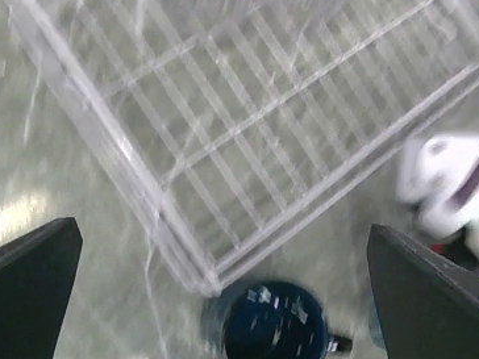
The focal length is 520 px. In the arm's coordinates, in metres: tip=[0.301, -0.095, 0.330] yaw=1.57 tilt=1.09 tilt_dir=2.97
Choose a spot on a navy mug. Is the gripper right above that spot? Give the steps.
Navy mug: pixel (266, 328)
Where the gripper would land: (124, 254)
Error right in the image ≈ 0.125 m
Error up in the image ≈ -0.063 m
Image right, in the arm's axes = (cos(yaw), sin(yaw)) = (cos(1.57), sin(1.57)) = (0.001, 1.000)
Image up, in the arm's axes = (-sin(yaw), cos(yaw)) = (-1.000, 0.001)
Move = error right · image right + error up · image up = 0.125 · (0.001, 1.000) + (-0.063) · (-1.000, 0.001) = (0.063, 0.125) m
Goal = tip + move = (0.301, -0.095) + (0.063, 0.125) = (0.364, 0.030) m
Distance to move = √(0.063² + 0.125²) = 0.140 m
Lined up (within 0.02 m)? 0.140 ≥ 0.02, so no
